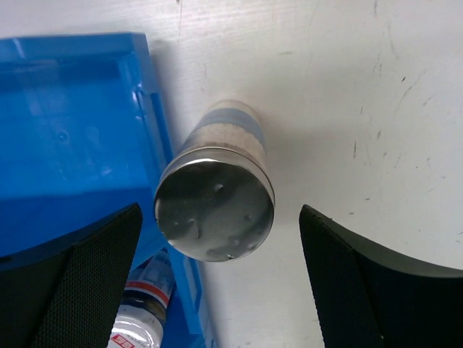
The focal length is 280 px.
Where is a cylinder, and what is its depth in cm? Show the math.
Location: (214, 199)
Endpoints: (156, 193), (266, 173)
Apparent size = sqrt((266 - 156)**2 + (193 - 173)**2) = 112 px
Physical size ~ 5.0 cm
Distance = focal length * physical size / apparent size = 280 * 5.0 / 112 = 12.5 cm
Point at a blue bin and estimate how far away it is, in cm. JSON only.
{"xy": [85, 152], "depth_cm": 28.1}
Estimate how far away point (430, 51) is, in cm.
23.0
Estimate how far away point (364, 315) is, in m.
0.075
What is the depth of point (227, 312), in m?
0.367
